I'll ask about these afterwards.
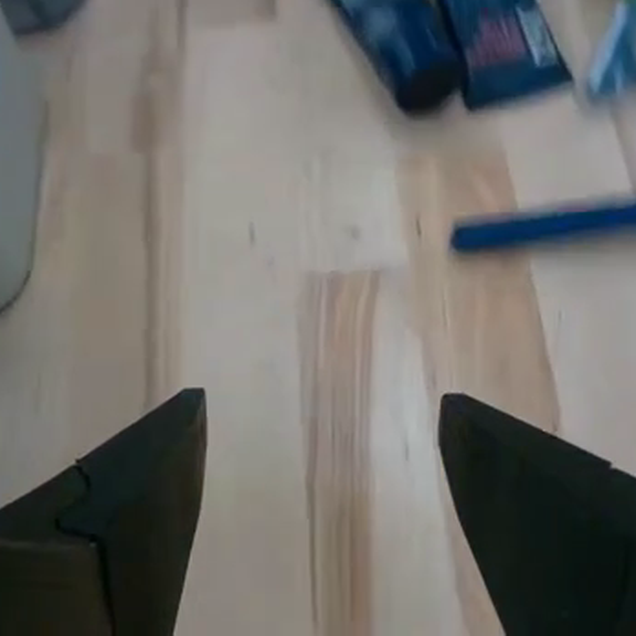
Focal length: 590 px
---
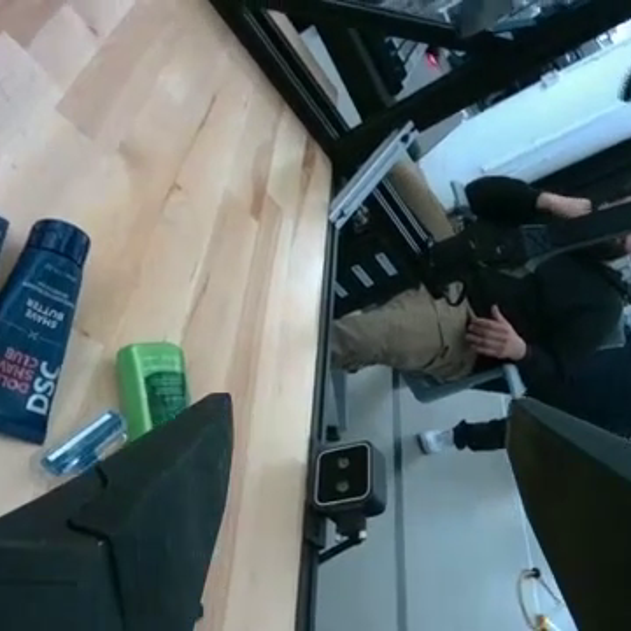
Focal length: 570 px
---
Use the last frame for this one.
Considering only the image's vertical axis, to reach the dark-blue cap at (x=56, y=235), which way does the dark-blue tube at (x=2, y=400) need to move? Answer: up
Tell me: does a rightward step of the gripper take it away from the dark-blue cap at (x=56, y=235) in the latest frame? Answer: yes
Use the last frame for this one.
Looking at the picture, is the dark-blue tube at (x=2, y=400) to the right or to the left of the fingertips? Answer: left
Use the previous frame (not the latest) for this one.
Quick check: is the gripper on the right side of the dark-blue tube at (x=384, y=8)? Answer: no
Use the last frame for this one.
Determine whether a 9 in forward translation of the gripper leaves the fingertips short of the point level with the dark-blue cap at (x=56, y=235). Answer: no
